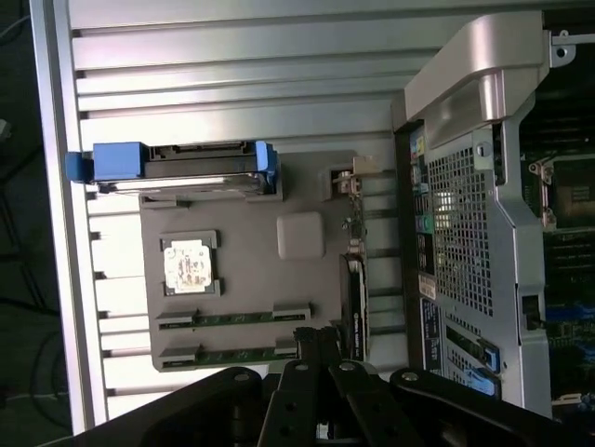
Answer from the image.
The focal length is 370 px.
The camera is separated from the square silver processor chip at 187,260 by thirty-five centimetres.
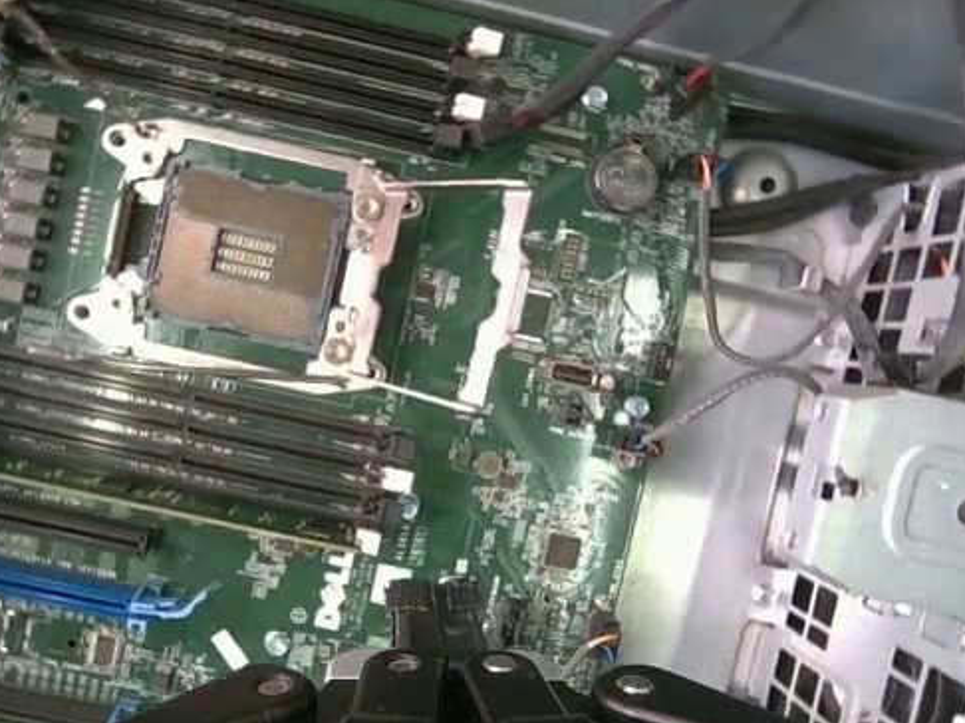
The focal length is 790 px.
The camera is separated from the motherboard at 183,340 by twenty-five centimetres.
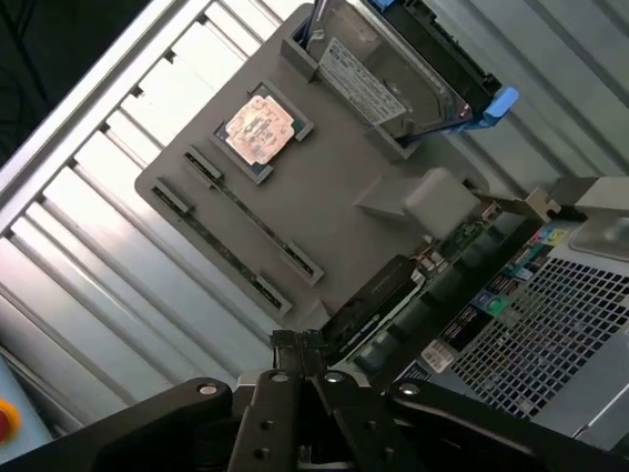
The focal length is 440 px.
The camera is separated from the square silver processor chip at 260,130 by thirty-four centimetres.
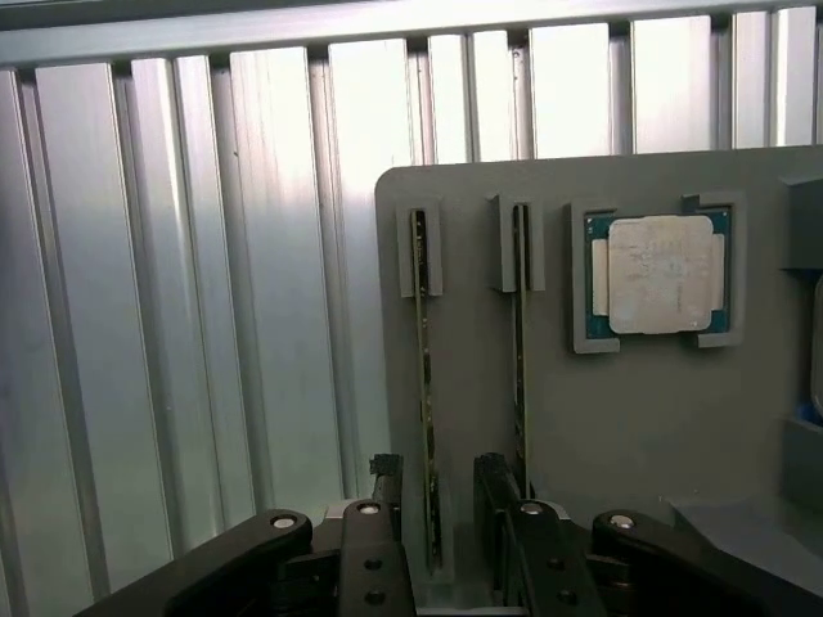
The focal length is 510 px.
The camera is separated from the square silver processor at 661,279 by nineteen centimetres.
